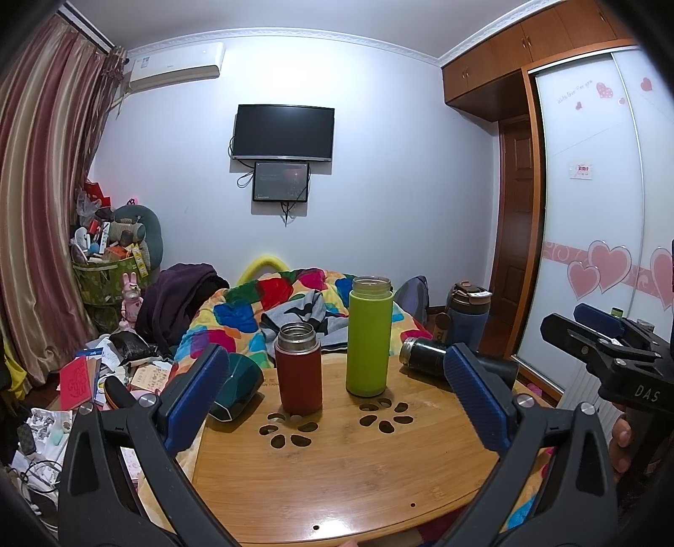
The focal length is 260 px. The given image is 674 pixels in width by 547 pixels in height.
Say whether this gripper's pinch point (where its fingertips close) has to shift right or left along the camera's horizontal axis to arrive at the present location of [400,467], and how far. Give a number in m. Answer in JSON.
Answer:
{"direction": "right", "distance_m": 0.072}

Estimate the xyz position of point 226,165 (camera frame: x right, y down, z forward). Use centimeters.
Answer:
(-82.8, -79.0, 168.0)

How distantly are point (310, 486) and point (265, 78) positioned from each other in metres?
2.278

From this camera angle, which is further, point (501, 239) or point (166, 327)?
point (501, 239)

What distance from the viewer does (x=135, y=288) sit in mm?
941

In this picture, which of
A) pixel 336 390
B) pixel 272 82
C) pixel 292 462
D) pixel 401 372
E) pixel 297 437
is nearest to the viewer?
pixel 292 462

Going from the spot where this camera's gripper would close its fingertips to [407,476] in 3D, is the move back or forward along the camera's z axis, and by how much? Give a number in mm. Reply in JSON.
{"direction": "forward", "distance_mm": 82}

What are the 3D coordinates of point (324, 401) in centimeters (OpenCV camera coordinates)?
(-1.9, 19.4, 35.6)

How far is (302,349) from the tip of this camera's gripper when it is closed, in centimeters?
18.6

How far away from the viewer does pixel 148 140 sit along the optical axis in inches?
57.10

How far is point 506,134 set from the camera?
1933 millimetres

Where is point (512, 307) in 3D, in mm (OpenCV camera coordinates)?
(1672, 338, 2048)

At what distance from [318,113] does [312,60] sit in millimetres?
557

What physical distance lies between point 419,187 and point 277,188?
1.171 meters

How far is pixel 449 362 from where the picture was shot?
4.06 inches

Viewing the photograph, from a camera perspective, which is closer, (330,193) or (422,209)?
(330,193)

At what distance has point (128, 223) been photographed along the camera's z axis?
1.431 meters

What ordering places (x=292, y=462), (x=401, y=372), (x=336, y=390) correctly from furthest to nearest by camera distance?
(x=401, y=372), (x=336, y=390), (x=292, y=462)

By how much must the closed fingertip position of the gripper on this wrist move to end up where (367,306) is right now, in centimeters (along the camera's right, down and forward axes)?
(3.9, 1.1, 20.8)

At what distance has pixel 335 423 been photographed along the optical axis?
309 millimetres

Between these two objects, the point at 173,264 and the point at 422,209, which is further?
the point at 422,209

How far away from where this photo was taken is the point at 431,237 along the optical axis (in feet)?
7.159

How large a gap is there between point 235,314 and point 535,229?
64.26 inches

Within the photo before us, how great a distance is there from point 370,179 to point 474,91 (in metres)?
1.229

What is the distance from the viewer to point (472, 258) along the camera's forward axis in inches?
92.22

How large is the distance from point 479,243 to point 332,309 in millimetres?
2000

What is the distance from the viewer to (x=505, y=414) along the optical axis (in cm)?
6.0
